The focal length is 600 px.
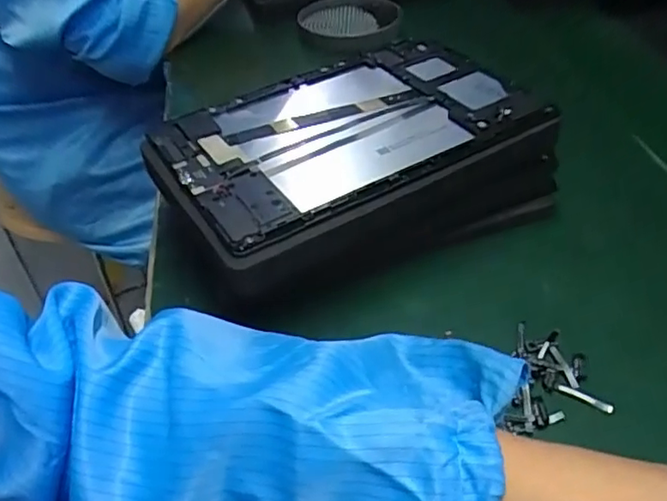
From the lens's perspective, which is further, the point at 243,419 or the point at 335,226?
the point at 335,226

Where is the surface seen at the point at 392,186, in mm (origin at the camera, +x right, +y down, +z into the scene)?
(35, -38, 357)

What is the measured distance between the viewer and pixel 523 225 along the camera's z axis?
42.0cm

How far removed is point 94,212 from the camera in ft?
2.710

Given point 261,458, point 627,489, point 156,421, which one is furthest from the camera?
point 156,421

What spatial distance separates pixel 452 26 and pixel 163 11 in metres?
0.402

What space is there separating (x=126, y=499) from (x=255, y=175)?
0.194m

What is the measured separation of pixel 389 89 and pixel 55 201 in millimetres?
543

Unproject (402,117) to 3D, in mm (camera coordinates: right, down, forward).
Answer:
(47, -92, 415)

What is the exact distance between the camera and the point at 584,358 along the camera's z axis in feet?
1.115

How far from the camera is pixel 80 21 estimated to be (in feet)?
1.985

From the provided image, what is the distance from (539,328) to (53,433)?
25.6 cm

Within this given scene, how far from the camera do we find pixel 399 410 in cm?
23.2

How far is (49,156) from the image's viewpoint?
2.611 feet

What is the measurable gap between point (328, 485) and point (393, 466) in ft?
0.084

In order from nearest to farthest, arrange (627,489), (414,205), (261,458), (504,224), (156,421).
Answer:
(627,489)
(261,458)
(156,421)
(414,205)
(504,224)

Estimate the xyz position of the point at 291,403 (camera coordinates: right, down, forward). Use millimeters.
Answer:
(-16, 57, 227)

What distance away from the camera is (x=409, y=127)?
405 mm

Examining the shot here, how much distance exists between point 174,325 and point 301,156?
15.6 cm

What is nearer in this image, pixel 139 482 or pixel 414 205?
pixel 139 482

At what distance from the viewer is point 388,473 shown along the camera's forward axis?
0.710 ft

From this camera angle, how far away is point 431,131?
0.395 meters
